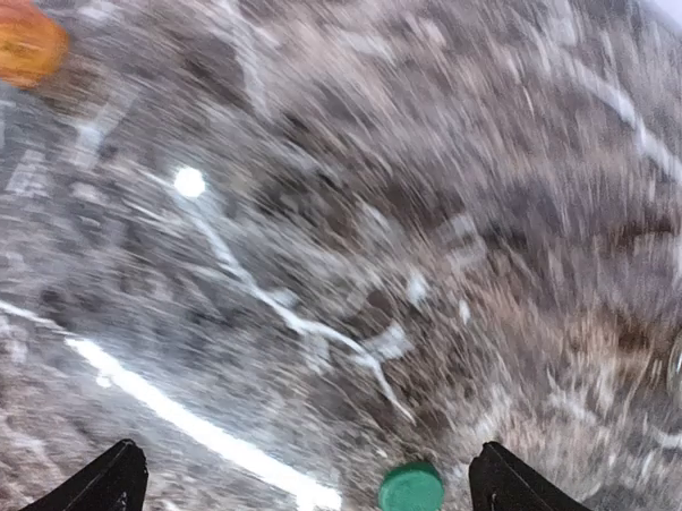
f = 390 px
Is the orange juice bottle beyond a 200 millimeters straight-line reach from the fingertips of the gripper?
yep
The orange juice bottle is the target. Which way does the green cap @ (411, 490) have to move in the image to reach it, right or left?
left
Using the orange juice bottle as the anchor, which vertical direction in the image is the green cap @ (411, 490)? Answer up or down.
down
